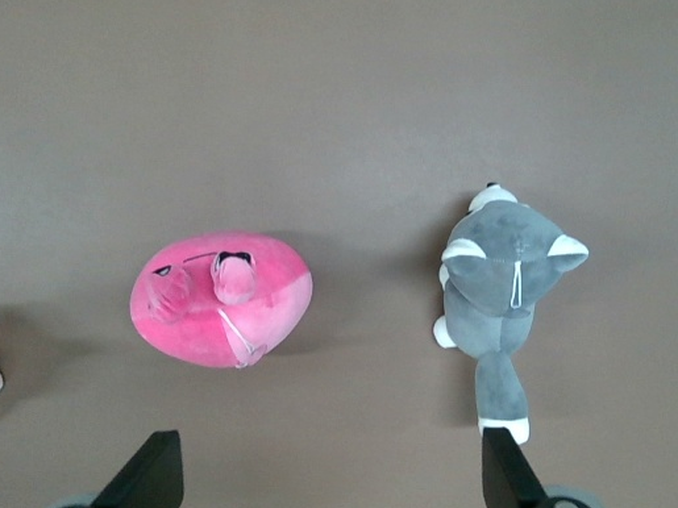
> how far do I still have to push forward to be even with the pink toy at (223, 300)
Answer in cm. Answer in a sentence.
Moving straight along its axis, the tool tip reaches the level of the pink toy at (223, 300) after 28.0 cm.
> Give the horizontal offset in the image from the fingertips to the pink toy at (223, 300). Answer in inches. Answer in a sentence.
The TCP must translate sideways to align with the pink toy at (223, 300), by 4.4 in left.
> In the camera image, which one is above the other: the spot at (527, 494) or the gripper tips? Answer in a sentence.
In the camera image, the gripper tips are above the spot at (527, 494).
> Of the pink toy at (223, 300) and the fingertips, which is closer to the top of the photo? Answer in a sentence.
The pink toy at (223, 300) is nearer the top of the photo than the fingertips.
